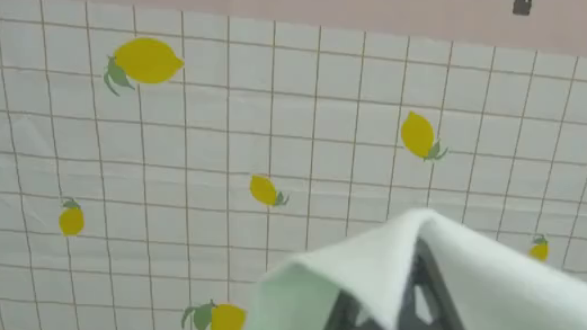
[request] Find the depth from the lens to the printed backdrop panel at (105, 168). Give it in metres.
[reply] 0.687 metres
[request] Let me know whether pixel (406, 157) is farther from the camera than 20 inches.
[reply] yes
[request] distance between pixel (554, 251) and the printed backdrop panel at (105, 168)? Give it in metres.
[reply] 0.574 metres
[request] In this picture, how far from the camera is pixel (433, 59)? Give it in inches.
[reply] 24.4 inches
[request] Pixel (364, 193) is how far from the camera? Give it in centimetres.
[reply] 67.6 centimetres
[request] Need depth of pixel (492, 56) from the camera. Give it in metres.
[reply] 0.615 metres
